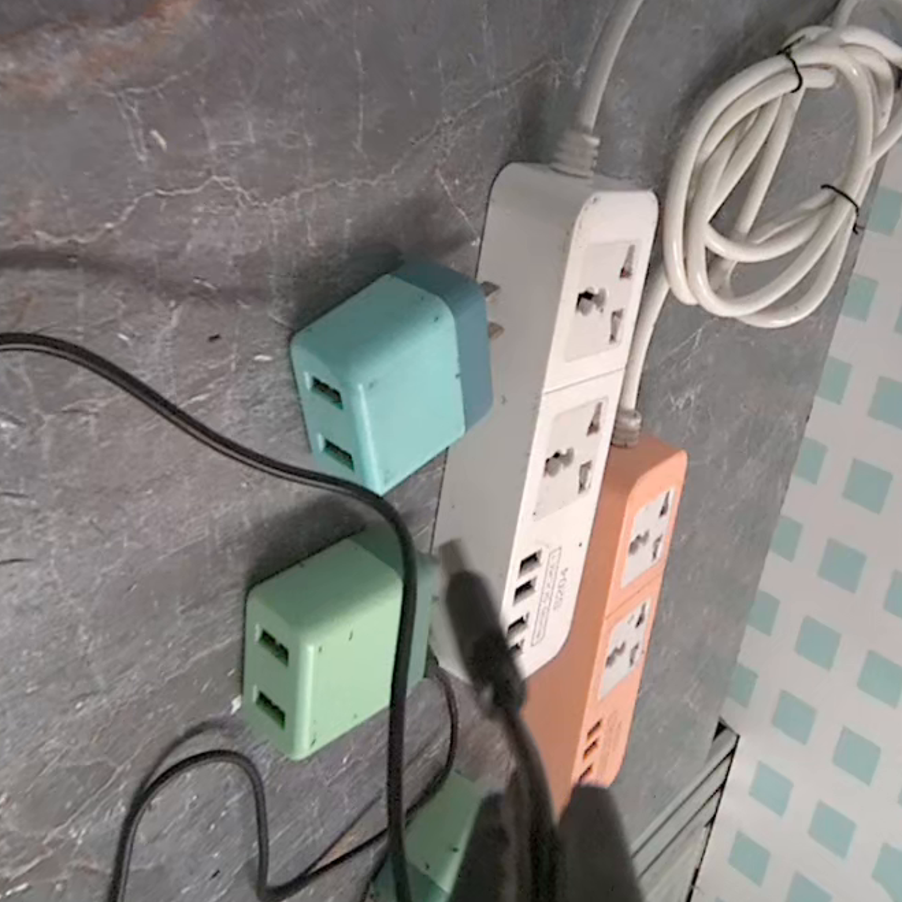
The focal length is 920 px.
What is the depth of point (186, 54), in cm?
17.7
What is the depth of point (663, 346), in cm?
39.9
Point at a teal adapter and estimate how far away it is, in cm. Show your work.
Location: (386, 377)
Opposite edges: (308, 435), (486, 315)
Span in the image = √((486 - 308)² + (435 - 315)²) = 215 px
True span ≈ 5.2 cm
Distance = focal length × true span / span in the image = 920 × 5.2 / 215 = 22.3 cm
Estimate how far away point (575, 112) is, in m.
0.275
